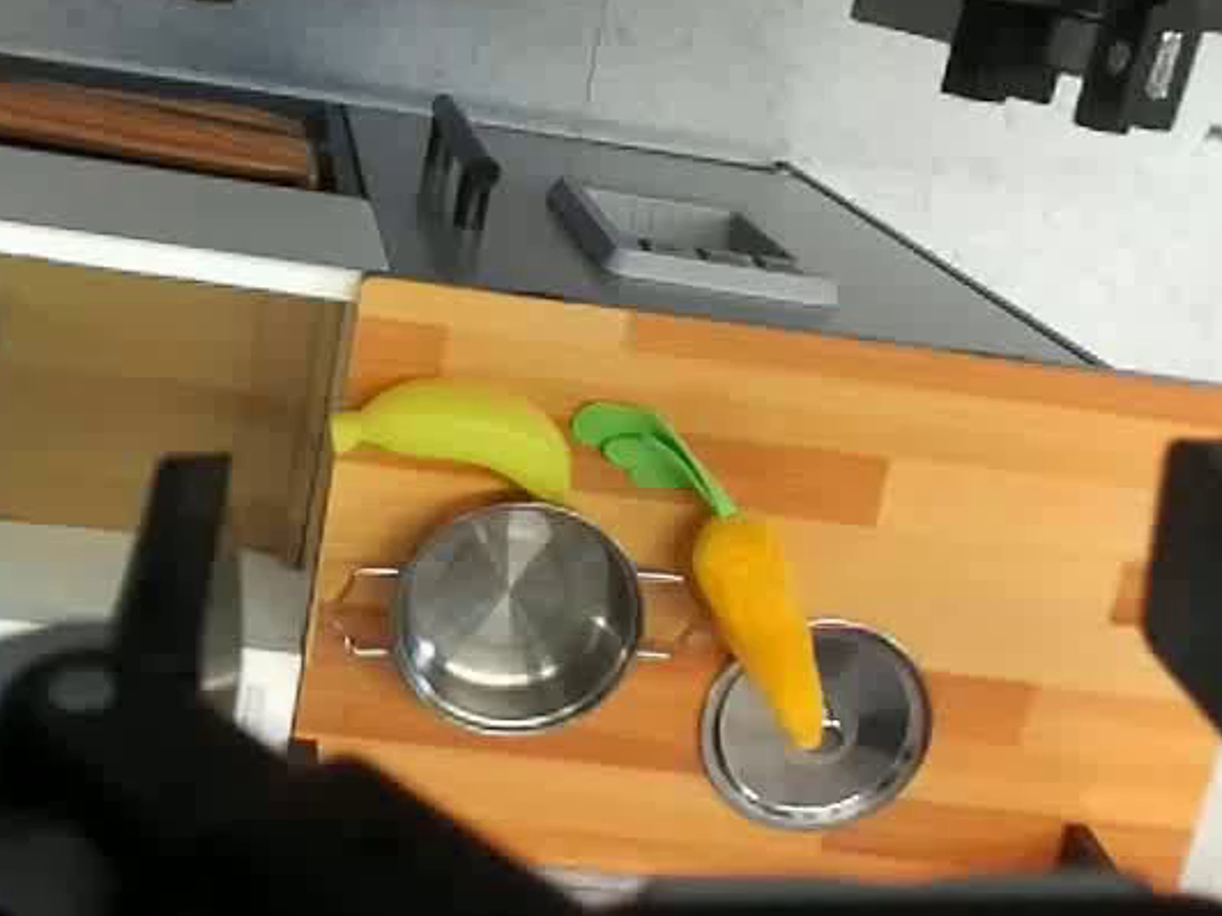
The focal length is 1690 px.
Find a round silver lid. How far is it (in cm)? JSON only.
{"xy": [790, 785], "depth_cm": 73.3}
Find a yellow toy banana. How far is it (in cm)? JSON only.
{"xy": [463, 422], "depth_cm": 65.9}
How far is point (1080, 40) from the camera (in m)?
0.583
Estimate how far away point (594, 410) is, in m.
0.684
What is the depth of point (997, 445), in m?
0.699
